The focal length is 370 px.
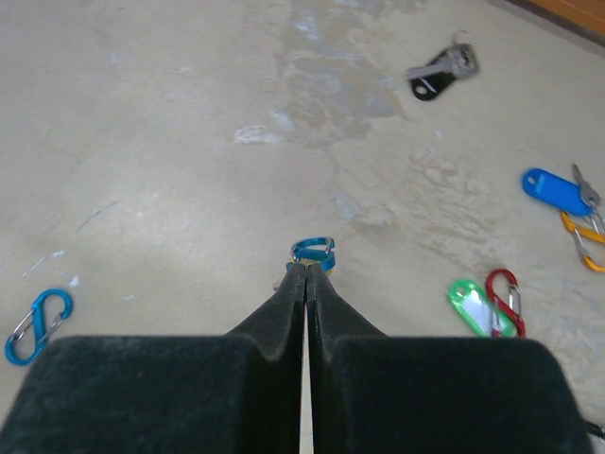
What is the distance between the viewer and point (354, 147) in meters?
0.25

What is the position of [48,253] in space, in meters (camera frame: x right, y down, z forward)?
(-0.172, 0.014, 0.242)

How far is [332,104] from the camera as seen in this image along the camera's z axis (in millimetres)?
257

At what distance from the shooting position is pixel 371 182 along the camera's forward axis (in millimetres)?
250

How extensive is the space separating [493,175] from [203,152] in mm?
198

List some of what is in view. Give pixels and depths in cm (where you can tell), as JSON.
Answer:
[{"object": "orange clip", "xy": [584, 242], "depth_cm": 24.6}, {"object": "green tag", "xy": [470, 305], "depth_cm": 23.7}, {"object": "small blue clip", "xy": [314, 252]}, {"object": "red clip", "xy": [506, 301], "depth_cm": 24.0}, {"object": "blue-tagged key", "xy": [556, 191], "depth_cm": 24.5}, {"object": "black-tagged key", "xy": [440, 73], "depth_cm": 25.7}]

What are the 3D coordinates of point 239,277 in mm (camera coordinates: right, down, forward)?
(-45, 30, 242)

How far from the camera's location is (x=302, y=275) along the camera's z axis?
0.419 feet

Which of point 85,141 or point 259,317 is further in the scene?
point 85,141

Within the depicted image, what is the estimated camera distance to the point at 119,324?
0.777 feet

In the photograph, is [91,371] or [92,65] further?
[92,65]

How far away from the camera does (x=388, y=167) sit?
0.826 feet

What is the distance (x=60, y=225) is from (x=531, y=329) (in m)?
0.32

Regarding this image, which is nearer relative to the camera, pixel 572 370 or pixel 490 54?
pixel 572 370

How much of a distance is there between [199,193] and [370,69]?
146 mm

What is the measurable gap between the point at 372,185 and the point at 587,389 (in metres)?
0.19

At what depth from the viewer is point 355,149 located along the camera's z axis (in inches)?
9.96

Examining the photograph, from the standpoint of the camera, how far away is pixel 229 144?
253 millimetres
